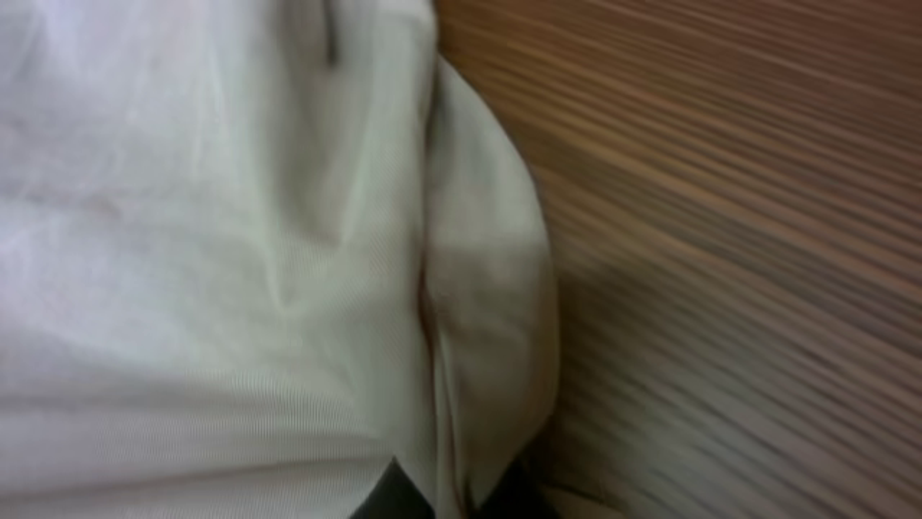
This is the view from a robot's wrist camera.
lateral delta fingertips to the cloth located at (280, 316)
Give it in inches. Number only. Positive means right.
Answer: -1.7
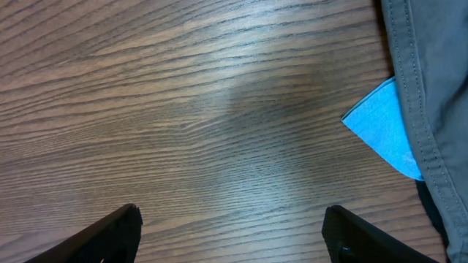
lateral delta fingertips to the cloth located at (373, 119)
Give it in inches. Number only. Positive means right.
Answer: +4.0
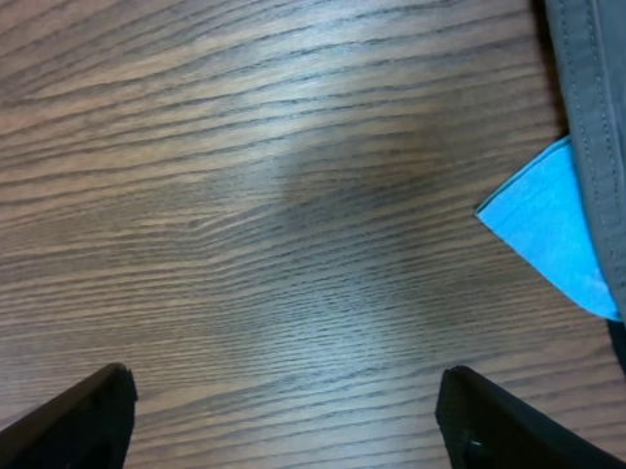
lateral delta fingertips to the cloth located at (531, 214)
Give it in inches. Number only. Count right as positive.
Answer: +3.9
